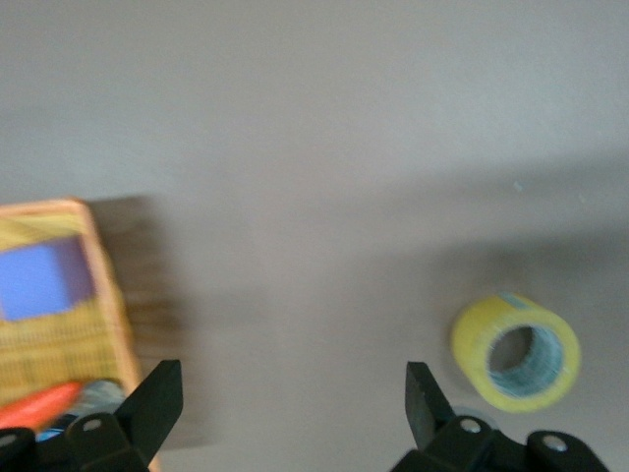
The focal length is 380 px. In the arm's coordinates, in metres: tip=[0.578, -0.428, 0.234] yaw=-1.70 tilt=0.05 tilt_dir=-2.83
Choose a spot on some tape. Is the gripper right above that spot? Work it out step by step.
Tape: at (532, 385)
Going straight down, the gripper lands at: (302, 270)
Gap right in the picture ≈ 0.229 m
Gap up in the picture ≈ -0.115 m
Picture right, in the arm's axes = (cos(yaw), sin(yaw)) = (cos(-1.70), sin(-1.70)) = (-0.129, -0.992)
Picture up, in the arm's axes = (-sin(yaw), cos(yaw)) = (0.992, -0.129)
Move = gap right × picture right + gap up × picture up = 0.229 × (-0.129, -0.992) + (-0.115) × (0.992, -0.129) = (-0.144, -0.212) m
New position = tip + move = (0.578, -0.428) + (-0.144, -0.212) = (0.434, -0.640) m
Distance to move = √((-0.144)² + (-0.212)²) = 0.256 m
Lined up (within 0.02 m)? 0.256 ≥ 0.02, so no
